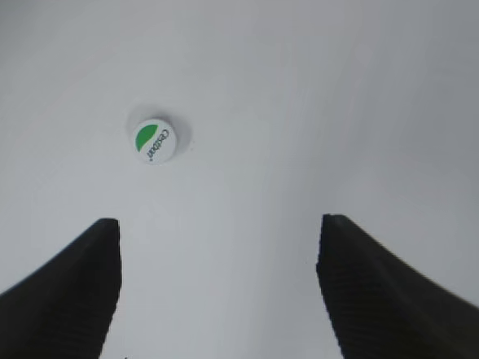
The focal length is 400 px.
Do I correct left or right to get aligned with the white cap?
Left, that's it.
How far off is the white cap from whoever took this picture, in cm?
26.1 centimeters.
